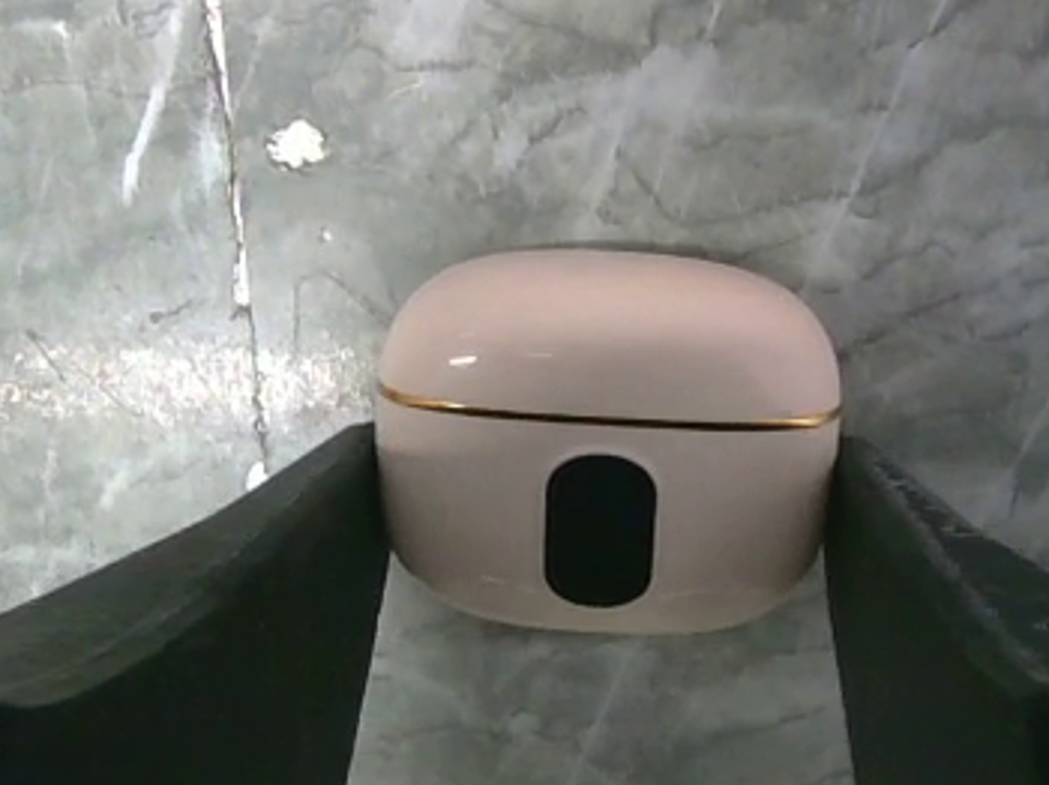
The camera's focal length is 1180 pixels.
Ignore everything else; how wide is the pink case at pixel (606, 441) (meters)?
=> 0.052
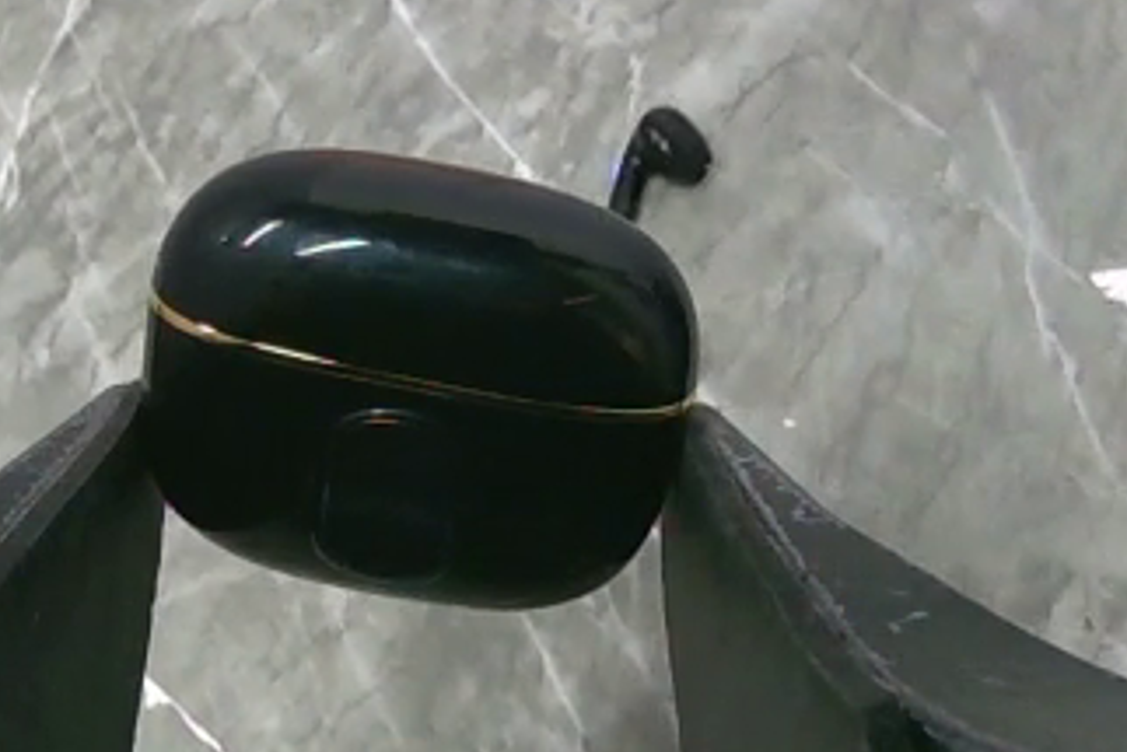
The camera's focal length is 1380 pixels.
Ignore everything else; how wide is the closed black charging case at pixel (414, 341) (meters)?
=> 0.052
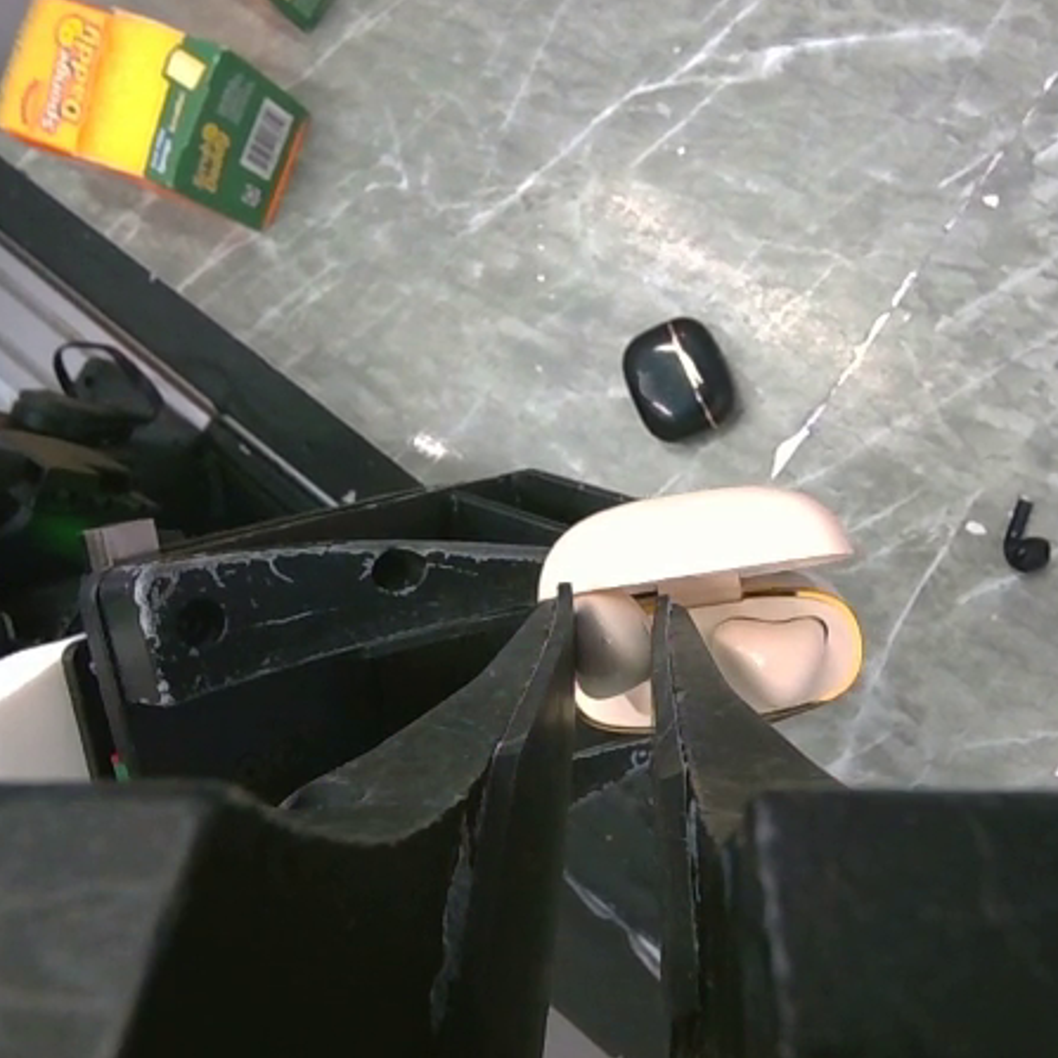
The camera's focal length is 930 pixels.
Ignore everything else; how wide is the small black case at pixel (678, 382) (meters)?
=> 0.045
